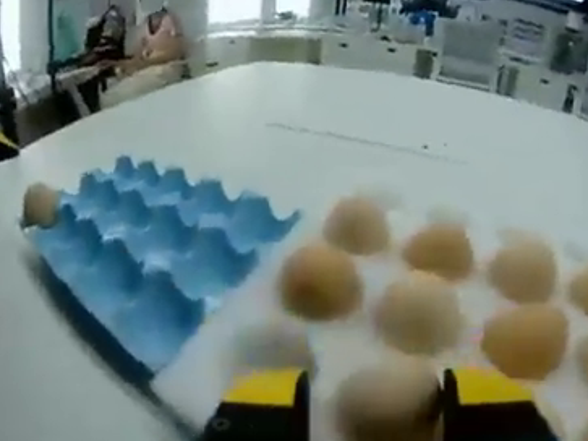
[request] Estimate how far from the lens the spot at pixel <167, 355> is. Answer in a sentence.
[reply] Looking through the camera, the spot at pixel <167, 355> is about 14.4 centimeters away.
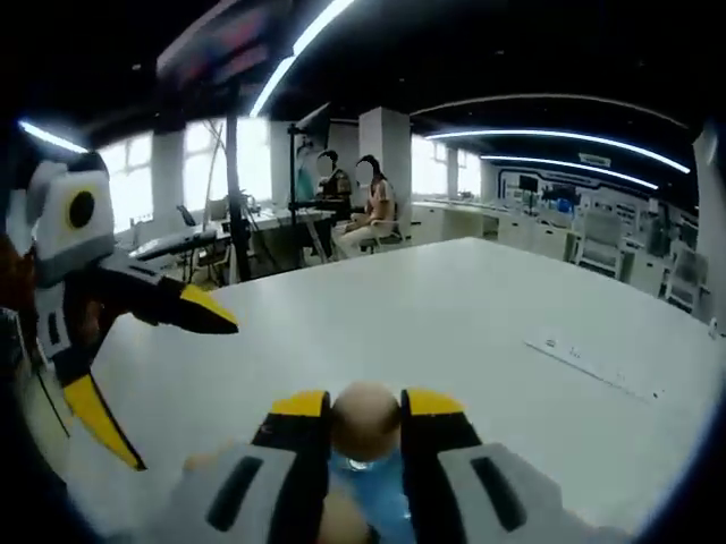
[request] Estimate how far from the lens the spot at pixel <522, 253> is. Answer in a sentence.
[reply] Looking through the camera, the spot at pixel <522, 253> is about 67.7 centimeters away.
